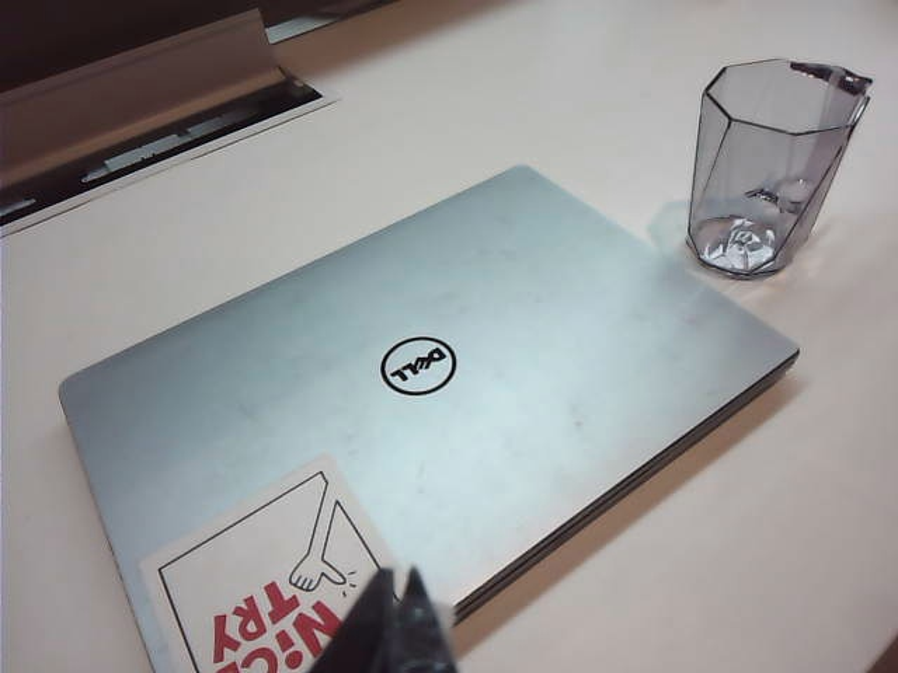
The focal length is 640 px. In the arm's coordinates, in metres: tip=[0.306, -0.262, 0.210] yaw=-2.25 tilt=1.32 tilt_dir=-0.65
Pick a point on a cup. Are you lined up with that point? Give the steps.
Cup: pixel (765, 168)
Where the gripper would land if lowered straight down: below the image
Gap right in the image ~ 0.154 m
Gap up in the image ~ 0.258 m
Image right, in the arm's axes = (cos(yaw), sin(yaw)) = (cos(-2.25), sin(-2.25)) = (-0.628, -0.778)
Image up, in the arm's axes = (-sin(yaw), cos(yaw)) = (0.778, -0.628)
Move = gap right * image right + gap up * image up = 0.154 * (-0.628, -0.778) + 0.258 * (0.778, -0.628) = (0.104, -0.282) m
Goal = tip + move = (0.306, -0.262) + (0.104, -0.282) = (0.410, -0.544) m
Length of the move = sqrt(0.104**2 + (-0.282)**2) = 0.301 m
Lined up (within 0.02 m)? 0.301 >= 0.02, so no
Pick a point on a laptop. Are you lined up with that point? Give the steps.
Laptop: pixel (423, 380)
Where the gripper would land if lowered straight down: below the image
Gap right in the image ~ -0.028 m
Gap up in the image ~ 0.179 m
Image right, in the arm's axes = (cos(yaw), sin(yaw)) = (cos(-2.25), sin(-2.25)) = (-0.628, -0.778)
Image up, in the arm's axes = (-sin(yaw), cos(yaw)) = (0.778, -0.628)
Move = gap right * image right + gap up * image up = -0.028 * (-0.628, -0.778) + 0.179 * (0.778, -0.628) = (0.157, -0.091) m
Goal = tip + move = (0.306, -0.262) + (0.157, -0.091) = (0.463, -0.353) m
Length of the move = sqrt(0.157**2 + (-0.091)**2) = 0.181 m
Lined up (within 0.02 m)? 0.181 >= 0.02, so no
